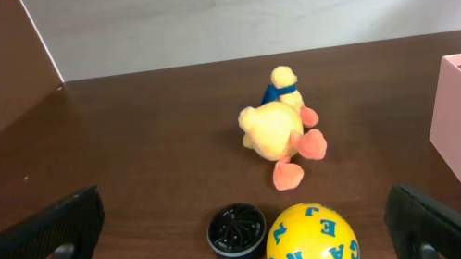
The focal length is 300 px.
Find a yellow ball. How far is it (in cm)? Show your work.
Position in the image: (310, 234)
Edges: (269, 232), (353, 232)
Span in the image = 353 - 269 = 84 px
Real span: about 6.0 cm
Distance = focal length * real span / span in the image = 300 * 6.0 / 84 = 21.4 cm
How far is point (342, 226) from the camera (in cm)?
21.3
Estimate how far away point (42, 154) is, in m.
0.465
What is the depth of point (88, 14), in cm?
63.5
